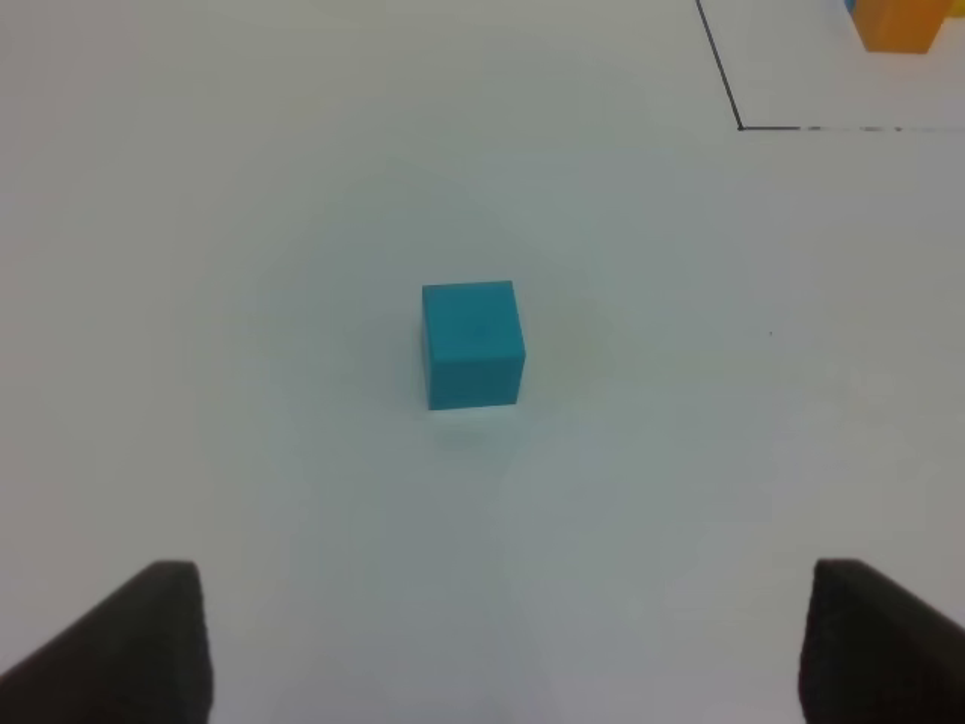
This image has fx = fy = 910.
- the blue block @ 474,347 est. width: 4.1cm
